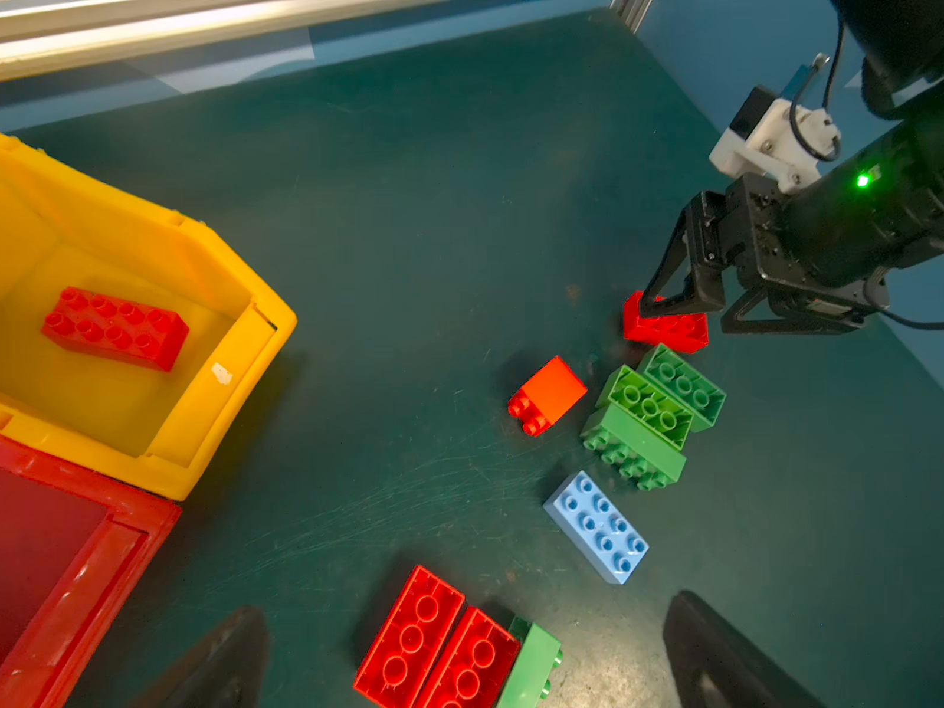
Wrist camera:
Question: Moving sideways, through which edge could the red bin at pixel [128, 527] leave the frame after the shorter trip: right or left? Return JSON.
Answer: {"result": "left"}

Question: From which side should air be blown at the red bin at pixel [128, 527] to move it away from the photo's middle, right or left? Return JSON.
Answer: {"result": "right"}

